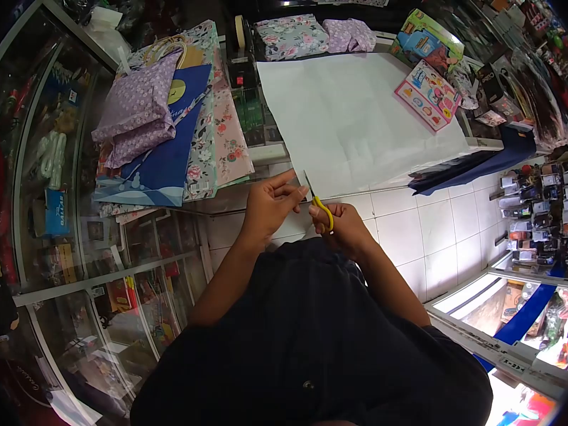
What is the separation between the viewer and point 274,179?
0.373 meters

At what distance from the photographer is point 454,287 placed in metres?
1.431

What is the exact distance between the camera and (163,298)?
81.1cm

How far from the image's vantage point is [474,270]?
141.4cm

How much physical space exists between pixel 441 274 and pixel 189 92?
2017mm

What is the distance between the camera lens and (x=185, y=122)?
38.3cm

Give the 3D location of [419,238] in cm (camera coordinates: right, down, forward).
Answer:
(105.9, 20.6, 146.5)

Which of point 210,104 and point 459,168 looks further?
point 459,168

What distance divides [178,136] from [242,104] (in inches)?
12.32

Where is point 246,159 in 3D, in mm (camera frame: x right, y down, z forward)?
(-67, -96, 382)

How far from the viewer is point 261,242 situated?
1.143 feet

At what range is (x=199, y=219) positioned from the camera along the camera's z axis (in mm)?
1275

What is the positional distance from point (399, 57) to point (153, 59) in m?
0.669

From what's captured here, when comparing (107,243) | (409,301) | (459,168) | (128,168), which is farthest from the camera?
(459,168)

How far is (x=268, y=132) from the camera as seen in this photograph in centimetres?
58.7

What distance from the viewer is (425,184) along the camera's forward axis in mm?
1087

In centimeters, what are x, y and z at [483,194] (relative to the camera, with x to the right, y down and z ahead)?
(195.1, -16.9, 145.6)

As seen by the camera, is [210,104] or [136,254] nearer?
[210,104]

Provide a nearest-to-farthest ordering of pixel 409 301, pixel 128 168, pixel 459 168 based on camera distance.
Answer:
pixel 409 301 < pixel 128 168 < pixel 459 168

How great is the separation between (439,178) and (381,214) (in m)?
0.601

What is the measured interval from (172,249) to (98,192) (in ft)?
2.403

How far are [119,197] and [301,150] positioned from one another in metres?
0.393
